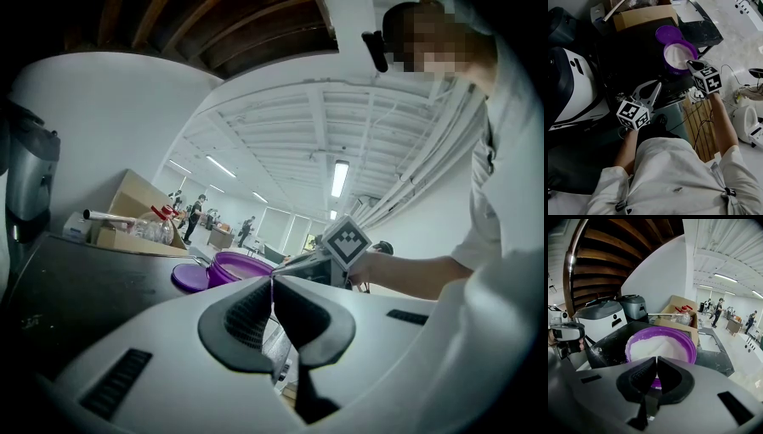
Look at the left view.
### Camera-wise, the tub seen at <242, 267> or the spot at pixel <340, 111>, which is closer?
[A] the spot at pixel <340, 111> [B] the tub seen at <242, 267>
B

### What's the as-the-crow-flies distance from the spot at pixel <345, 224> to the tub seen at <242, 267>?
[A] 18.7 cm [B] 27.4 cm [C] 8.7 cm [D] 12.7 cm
B

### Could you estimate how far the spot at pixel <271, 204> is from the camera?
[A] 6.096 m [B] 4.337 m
B

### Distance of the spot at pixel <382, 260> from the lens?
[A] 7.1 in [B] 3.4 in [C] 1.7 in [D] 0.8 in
A

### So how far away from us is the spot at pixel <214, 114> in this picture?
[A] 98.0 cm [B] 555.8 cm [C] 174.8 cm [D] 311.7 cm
C

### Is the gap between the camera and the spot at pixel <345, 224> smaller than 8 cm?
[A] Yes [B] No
B

